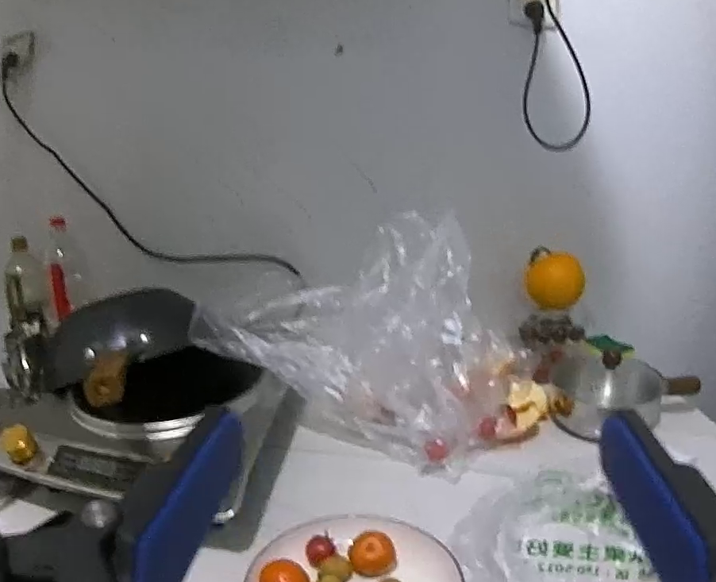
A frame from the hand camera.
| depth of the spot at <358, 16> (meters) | 0.72 |
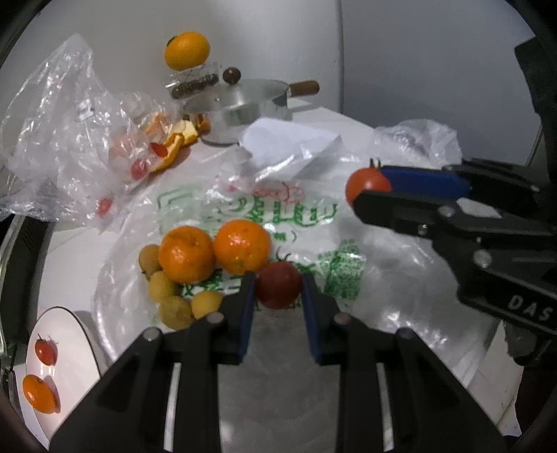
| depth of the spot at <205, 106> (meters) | 0.27 |
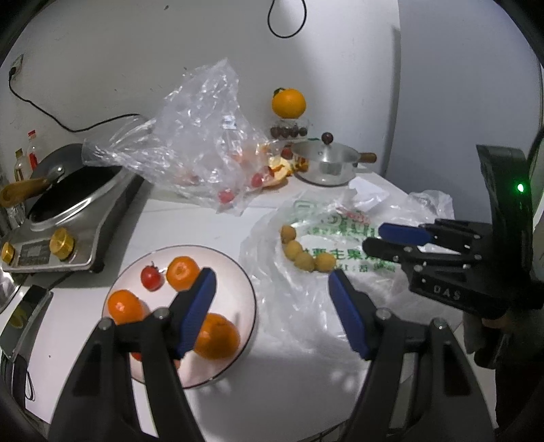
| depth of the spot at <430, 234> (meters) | 0.15 |
